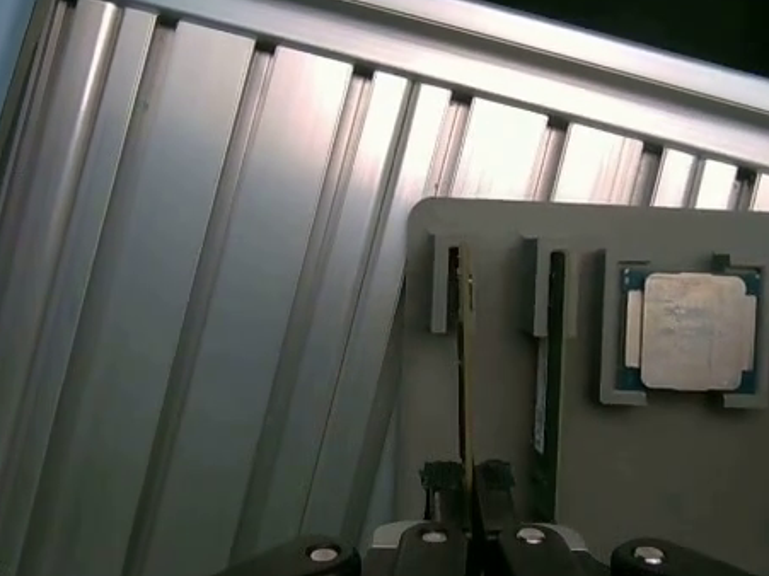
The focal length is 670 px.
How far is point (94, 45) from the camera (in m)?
0.262
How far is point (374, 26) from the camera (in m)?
0.269
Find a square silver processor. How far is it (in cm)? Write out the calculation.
Location: (691, 319)
Edge pixels: (626, 332), (754, 332)
Apparent size = 754 - 626 = 128 px
Physical size ~ 4.9 cm
Depth = focal length * physical size / apparent size = 670 * 4.9 / 128 = 25.6 cm
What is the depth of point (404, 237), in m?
0.265
